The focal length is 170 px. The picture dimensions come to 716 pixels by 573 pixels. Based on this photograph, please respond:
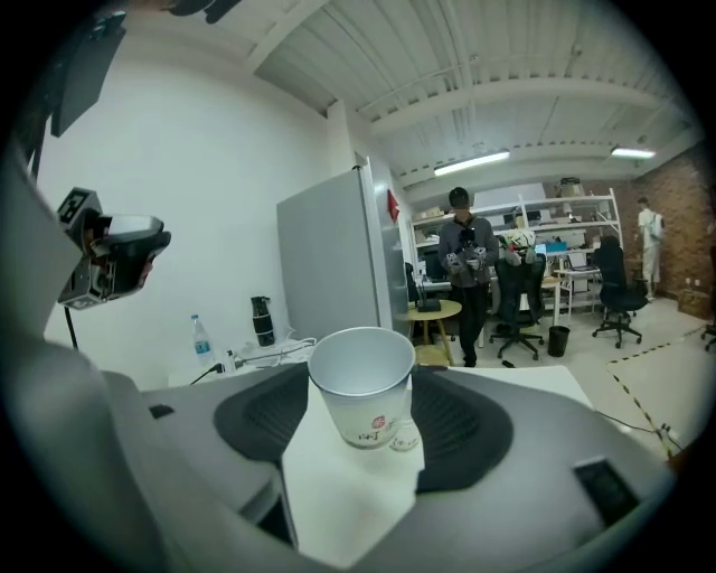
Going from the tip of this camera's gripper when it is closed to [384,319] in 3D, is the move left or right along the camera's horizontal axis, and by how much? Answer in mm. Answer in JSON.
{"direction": "right", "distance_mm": 109}

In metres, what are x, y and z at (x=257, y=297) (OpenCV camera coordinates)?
(-0.509, 0.071, 0.787)

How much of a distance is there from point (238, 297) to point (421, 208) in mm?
4236

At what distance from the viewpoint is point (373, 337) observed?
0.372 feet

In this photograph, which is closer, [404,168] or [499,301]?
[499,301]

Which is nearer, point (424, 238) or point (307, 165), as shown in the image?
point (307, 165)

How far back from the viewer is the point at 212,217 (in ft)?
2.110

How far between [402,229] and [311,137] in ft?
6.937

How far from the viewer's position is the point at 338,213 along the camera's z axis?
2.249ft

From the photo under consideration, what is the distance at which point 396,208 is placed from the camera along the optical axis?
0.863 metres

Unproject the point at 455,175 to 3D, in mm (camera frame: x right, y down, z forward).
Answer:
(2025, -2234, 2858)

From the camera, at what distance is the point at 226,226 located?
0.705 m

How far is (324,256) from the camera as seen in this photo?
735mm

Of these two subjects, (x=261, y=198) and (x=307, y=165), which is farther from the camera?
(x=307, y=165)

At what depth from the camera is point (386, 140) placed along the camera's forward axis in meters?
2.094

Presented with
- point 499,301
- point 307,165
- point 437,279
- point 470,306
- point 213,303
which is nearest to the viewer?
point 213,303

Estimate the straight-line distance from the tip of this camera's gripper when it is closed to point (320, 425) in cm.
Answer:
25.4

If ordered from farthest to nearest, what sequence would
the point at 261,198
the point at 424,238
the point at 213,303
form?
the point at 424,238, the point at 261,198, the point at 213,303

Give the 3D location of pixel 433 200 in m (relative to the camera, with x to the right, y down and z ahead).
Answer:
(1.741, -1.896, 3.481)

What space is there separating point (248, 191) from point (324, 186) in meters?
0.492

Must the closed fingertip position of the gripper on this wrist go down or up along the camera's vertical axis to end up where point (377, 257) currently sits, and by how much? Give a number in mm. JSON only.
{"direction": "up", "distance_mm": 148}

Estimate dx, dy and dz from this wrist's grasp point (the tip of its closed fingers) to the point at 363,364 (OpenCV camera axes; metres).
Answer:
(0.011, 0.005, 0.008)

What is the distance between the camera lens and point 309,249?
0.765 meters

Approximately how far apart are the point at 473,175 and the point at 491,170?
1.253ft

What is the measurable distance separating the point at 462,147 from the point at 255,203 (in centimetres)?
328.2

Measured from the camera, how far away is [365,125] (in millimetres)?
1607

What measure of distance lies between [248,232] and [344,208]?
549mm
